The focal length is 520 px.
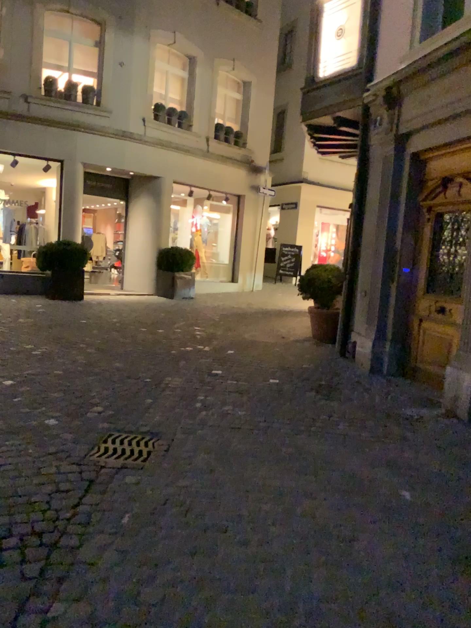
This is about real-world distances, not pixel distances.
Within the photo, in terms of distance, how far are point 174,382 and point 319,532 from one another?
8.25 feet

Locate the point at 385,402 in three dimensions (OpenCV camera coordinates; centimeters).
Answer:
(135, 85, 463)

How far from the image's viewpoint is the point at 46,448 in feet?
10.4

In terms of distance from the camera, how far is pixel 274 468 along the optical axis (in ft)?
10.1

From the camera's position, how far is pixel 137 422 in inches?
148

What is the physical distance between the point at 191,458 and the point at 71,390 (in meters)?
1.55

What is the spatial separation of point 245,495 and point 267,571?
2.11 ft

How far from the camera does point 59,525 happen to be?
2346mm

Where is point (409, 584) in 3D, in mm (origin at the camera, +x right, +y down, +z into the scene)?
(697, 1102, 2055)

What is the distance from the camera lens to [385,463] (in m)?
3.23

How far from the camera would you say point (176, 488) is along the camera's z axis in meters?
2.77

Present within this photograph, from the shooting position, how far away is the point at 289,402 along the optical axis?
444 cm

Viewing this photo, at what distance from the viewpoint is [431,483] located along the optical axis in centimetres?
298

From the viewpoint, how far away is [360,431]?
381cm

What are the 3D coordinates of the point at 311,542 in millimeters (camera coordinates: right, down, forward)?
(346, 1056, 2318)

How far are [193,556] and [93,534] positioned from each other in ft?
1.56

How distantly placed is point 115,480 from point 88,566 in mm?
747
